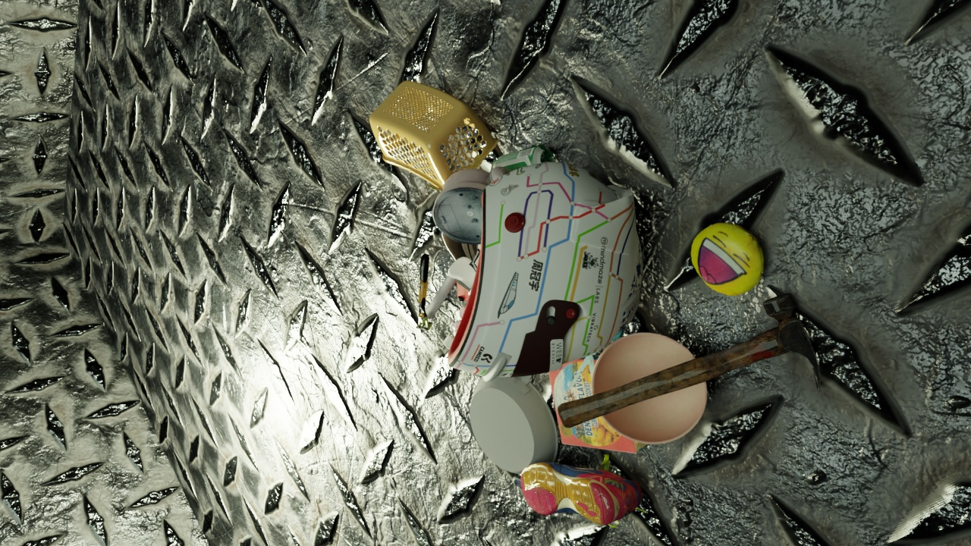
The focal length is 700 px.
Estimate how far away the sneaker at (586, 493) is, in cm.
110.9
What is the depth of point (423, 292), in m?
1.298
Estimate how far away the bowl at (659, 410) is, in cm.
95.3
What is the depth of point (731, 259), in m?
0.847
